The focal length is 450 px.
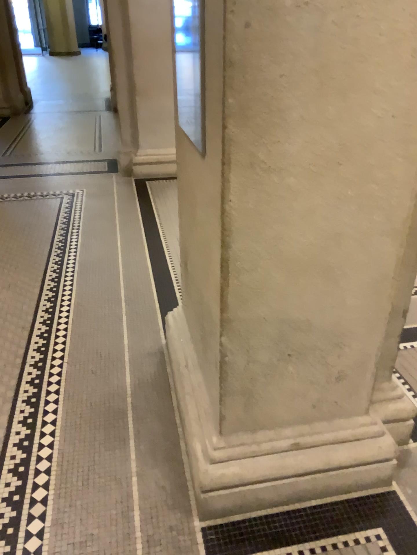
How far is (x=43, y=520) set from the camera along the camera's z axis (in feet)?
5.15

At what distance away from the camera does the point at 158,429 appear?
6.31 ft

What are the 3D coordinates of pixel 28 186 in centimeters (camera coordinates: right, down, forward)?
(-188, -89, 475)

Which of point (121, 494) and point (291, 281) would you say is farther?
point (121, 494)

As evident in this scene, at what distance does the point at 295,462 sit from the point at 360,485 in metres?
0.31

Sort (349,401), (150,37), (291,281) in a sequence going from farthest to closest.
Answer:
(150,37) > (349,401) > (291,281)

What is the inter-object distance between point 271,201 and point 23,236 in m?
3.03

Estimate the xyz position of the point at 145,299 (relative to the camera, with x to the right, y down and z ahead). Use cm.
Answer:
(-39, 17, 283)

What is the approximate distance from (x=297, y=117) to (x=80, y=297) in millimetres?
2118

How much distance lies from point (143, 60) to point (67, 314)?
315 centimetres

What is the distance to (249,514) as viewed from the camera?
5.23ft

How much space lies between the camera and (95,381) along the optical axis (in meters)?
2.18

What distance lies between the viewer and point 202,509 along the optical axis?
1.56 m

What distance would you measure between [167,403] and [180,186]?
3.20ft

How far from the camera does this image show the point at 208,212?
4.24 feet

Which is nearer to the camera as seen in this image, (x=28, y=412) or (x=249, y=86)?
(x=249, y=86)

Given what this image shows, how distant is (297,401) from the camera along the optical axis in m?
1.54

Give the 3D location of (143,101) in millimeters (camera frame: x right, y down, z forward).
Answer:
(-689, -1821, 4871)

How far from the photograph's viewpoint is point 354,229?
1.27m

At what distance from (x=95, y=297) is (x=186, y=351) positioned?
114 centimetres

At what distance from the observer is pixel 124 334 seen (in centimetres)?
251

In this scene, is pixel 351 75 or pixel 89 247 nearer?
pixel 351 75

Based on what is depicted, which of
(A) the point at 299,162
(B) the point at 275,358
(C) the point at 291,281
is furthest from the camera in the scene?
(B) the point at 275,358
